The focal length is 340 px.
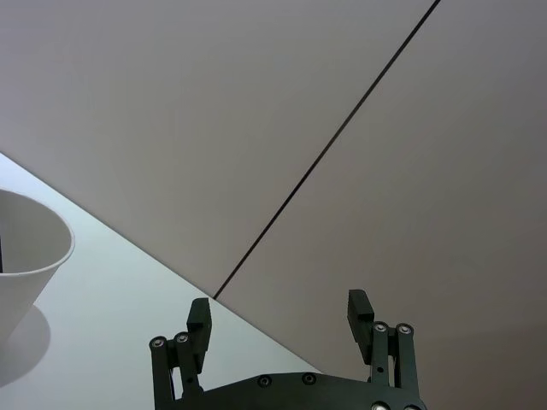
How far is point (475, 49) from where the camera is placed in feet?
1.085

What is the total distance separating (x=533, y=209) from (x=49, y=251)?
46.8 centimetres

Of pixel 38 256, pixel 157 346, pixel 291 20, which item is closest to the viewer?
pixel 157 346

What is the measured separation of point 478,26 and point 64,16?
1.496ft

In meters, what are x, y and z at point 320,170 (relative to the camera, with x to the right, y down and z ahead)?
(0.059, -0.041, 0.394)

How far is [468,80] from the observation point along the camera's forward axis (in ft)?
1.112

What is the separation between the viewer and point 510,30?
32.1 centimetres

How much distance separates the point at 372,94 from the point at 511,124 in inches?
5.66

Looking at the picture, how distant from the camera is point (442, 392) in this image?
17.47 inches

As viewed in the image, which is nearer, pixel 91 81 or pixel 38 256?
pixel 38 256

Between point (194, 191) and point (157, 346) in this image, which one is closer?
point (157, 346)

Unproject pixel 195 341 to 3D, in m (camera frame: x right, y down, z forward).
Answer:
(-0.033, 0.060, 0.147)

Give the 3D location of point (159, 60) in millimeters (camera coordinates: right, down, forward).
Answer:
(-130, -170, 392)

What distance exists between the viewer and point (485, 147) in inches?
13.87

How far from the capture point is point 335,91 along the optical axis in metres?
0.366

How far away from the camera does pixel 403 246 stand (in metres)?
0.399

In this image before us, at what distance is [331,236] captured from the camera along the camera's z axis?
0.413m

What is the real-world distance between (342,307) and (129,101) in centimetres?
37.4

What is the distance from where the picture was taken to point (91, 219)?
448mm

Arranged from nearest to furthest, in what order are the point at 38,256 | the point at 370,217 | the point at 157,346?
the point at 157,346 < the point at 38,256 < the point at 370,217

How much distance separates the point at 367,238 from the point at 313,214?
72mm

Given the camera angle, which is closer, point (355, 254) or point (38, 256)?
point (38, 256)

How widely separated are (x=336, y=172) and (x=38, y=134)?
15.57 inches
